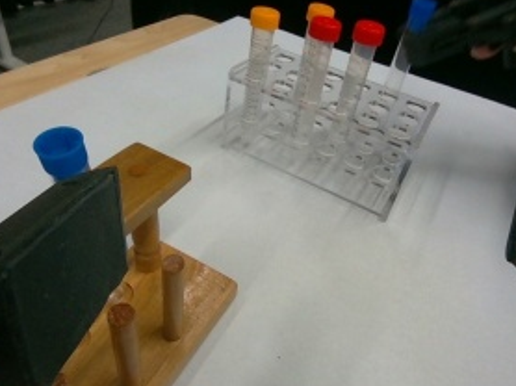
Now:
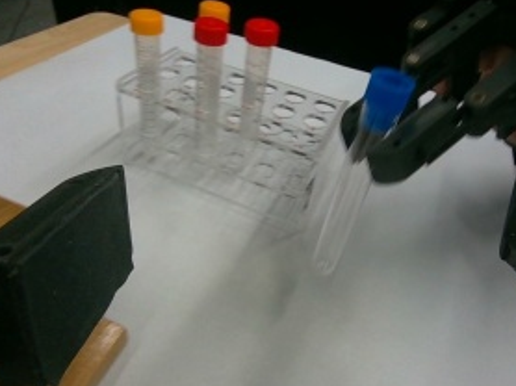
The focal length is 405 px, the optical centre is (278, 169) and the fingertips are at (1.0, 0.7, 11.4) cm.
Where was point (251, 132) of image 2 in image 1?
[345, 125]
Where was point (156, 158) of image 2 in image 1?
[252, 143]
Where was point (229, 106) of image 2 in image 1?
[327, 100]
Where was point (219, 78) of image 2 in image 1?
[324, 73]
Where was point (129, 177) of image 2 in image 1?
[217, 161]
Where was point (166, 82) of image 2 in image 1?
[270, 74]
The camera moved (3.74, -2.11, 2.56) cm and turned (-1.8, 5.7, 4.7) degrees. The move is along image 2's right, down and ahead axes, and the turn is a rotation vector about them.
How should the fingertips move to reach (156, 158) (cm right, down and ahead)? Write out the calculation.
Same point in image 1: (252, 143)
Lens distortion: small
With the camera's turn undone = (252, 143) rotated by (1.8, -5.7, -4.7) degrees = (208, 134)
Parallax in x = 208 - 156 = 52 px
Pixels from centre = 208 - 278 = -70 px
Depth = (focal length * move right - pixels from centre * move ahead) / parallax = (405 * 3.74 - (-70) * 2.56) / 52 = (1514.7 - (-179.2)) / 52 = 1693.9 / 52 = 32.6 cm
Right of the camera = (x - centre x) * depth / focal length = (156 - 278) * 32.6 / 405 = -9.8 cm
Down from the camera = (y - centre y) * depth / focal length = (158 - 169) * 32.6 / 405 = -0.9 cm
Offset = (right, down, depth) - fingertips = (-9.8, -0.9, 32.6) - (1.0, 0.7, 11.4) = (-10.8, -1.6, 21.2) cm
Between the fingers? no
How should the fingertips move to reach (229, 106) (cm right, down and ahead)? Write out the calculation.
Same point in image 1: (327, 100)
Lens distortion: small
With the camera's turn undone = (327, 100) rotated by (1.8, -5.7, -4.7) degrees = (280, 85)
Parallax in x = 280 - 229 = 51 px
Pixels from centre = 280 - 278 = 2 px
Depth = (focal length * move right - pixels from centre * move ahead) / parallax = (405 * 3.74 - 2 * 2.56) / 51 = (1514.7 - 5.12) / 51 = 1509.58 / 51 = 29.6 cm
Right of the camera = (x - centre x) * depth / focal length = (229 - 278) * 29.6 / 405 = -3.6 cm
Down from the camera = (y - centre y) * depth / focal length = (106 - 169) * 29.6 / 405 = -4.6 cm
Offset = (right, down, depth) - fingertips = (-3.6, -4.6, 29.6) - (1.0, 0.7, 11.4) = (-4.6, -5.3, 18.2) cm
Between the fingers? no
